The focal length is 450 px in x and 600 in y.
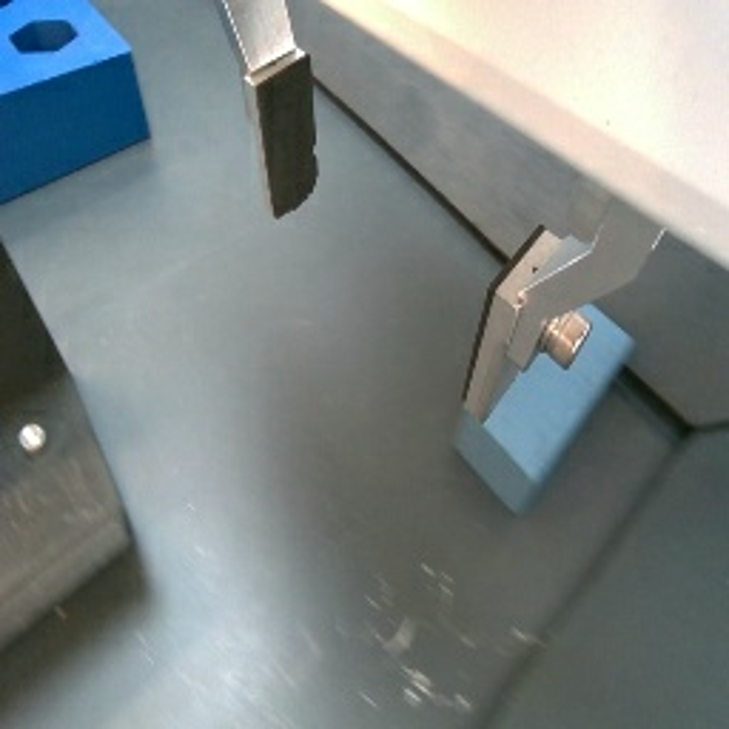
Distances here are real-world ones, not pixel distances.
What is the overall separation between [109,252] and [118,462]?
0.120 metres

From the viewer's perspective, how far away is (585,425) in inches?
9.57

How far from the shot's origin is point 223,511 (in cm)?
20.6

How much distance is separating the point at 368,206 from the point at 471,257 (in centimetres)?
7.8

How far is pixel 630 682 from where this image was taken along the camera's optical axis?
0.154 metres

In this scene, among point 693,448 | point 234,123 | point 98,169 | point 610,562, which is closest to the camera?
point 610,562

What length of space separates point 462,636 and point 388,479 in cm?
6.2

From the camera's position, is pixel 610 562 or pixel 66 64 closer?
pixel 610 562

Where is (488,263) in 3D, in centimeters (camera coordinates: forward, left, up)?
(30.1, -9.0, 5.1)

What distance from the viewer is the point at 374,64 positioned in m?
0.359

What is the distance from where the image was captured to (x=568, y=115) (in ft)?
0.210

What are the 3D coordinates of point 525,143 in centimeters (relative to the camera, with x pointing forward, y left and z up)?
(28.9, -11.1, 10.8)

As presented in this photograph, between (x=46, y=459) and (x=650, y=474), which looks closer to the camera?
(x=46, y=459)

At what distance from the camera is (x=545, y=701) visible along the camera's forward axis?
0.532 ft

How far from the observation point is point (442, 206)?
12.88 inches

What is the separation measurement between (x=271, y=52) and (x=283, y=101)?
1.1 cm

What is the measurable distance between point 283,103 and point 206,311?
139 mm

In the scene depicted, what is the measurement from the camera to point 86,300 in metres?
0.261

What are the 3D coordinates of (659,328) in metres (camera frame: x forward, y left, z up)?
(0.246, -0.169, 0.015)

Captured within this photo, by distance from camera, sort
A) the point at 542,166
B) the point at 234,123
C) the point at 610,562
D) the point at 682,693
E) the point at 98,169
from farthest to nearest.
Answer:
the point at 234,123 > the point at 98,169 > the point at 542,166 > the point at 610,562 > the point at 682,693

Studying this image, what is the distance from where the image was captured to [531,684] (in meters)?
0.170

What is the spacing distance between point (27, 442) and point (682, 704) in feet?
0.878
